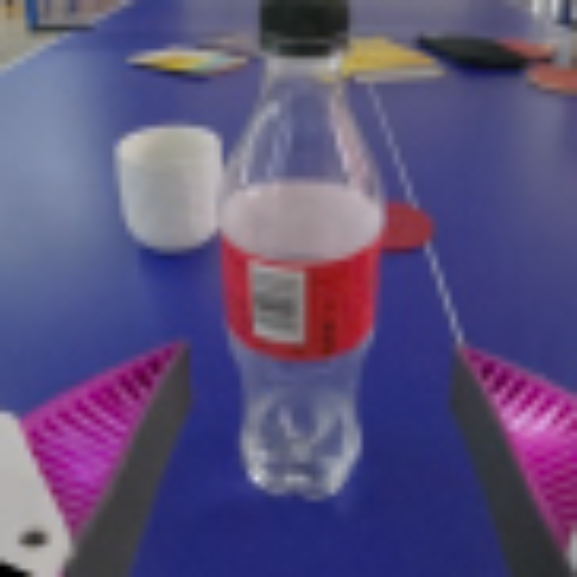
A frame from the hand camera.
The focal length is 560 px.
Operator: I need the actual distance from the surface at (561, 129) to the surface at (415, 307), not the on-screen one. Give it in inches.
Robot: 19.7
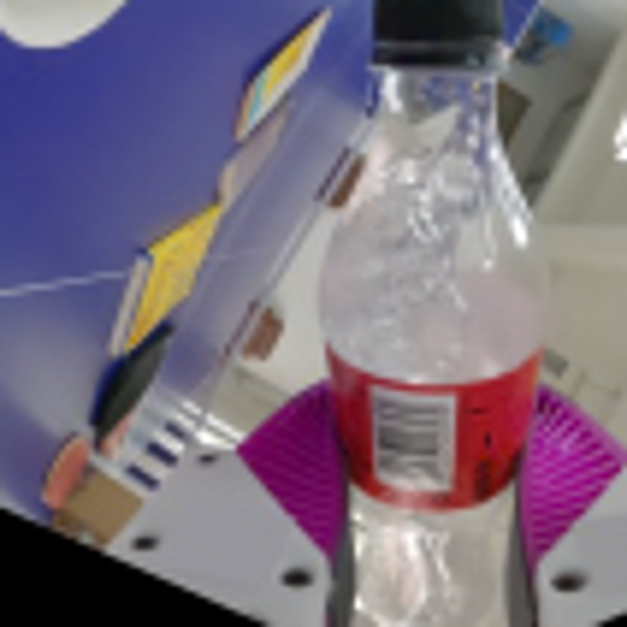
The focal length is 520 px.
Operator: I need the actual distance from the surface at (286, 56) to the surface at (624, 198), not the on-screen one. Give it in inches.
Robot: 234.1
